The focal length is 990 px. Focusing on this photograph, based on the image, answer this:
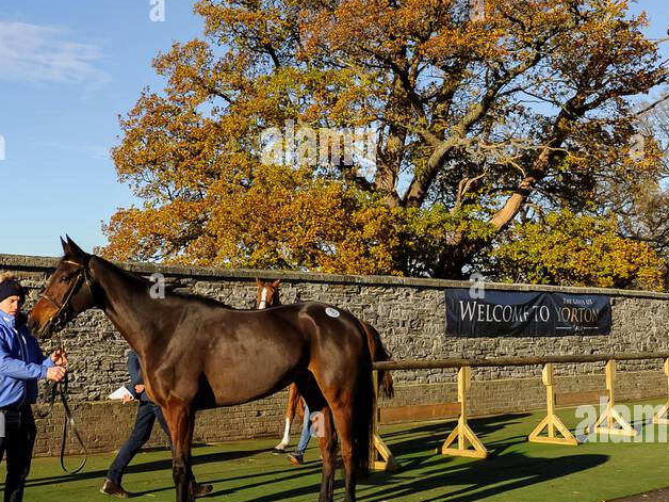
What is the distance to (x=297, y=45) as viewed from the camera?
30375 mm

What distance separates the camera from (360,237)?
25.5 metres

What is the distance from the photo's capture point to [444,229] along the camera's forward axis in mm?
28719

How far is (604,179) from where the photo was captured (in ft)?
106

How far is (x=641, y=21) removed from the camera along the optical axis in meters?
28.4

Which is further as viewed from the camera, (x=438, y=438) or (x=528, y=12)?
(x=528, y=12)

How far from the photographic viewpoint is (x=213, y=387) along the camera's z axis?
27.3ft

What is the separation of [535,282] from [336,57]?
31.2 feet

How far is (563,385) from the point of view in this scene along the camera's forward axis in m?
22.0

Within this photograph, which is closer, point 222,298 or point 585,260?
point 222,298

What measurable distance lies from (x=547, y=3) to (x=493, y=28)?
1.59 metres

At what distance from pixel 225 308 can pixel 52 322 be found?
57.8 inches

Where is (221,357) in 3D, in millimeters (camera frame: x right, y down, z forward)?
(-948, 885, 8311)

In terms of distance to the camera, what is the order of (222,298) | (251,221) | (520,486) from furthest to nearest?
(251,221), (222,298), (520,486)

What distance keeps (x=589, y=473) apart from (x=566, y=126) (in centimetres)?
1909

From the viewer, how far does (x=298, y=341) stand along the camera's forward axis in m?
8.59

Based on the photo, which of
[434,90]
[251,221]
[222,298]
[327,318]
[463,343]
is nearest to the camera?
[327,318]

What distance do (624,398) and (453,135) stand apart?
31.1 feet

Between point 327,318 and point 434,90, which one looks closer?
point 327,318

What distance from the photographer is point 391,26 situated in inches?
1069

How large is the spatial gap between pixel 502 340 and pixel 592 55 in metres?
11.4

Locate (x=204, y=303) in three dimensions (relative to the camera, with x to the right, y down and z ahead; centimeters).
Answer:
(-113, 45, 857)

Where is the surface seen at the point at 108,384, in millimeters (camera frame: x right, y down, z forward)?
(-3189, 1868, 14016)
